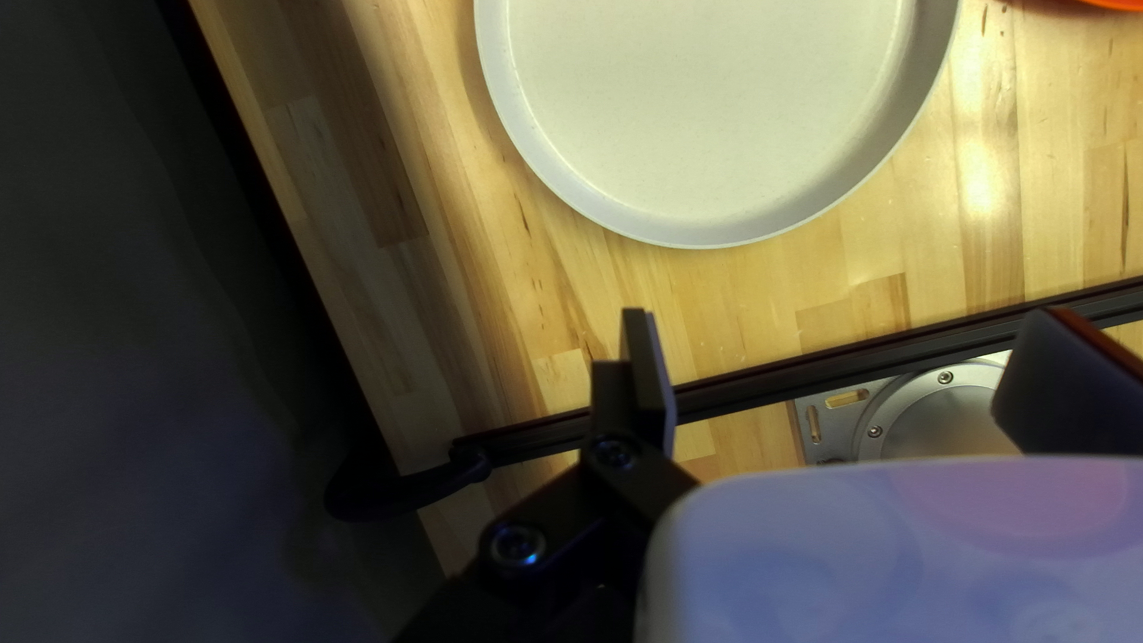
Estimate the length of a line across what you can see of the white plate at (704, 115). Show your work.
Actual span ≈ 22.5 cm
Opposite edges: (503, 123), (911, 123)
Span in the image = 911 - 503 = 408 px
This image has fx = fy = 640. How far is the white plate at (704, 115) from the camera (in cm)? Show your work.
Distance = focal length · actual span / span in the image = 640 · 22.5 / 408 = 35.3 cm
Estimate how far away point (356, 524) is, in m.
0.482
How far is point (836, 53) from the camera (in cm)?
35.0
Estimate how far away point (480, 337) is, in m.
0.419
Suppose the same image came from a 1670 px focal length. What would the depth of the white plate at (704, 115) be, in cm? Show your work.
Distance = focal length · actual span / span in the image = 1670 · 22.5 / 408 = 92.1 cm
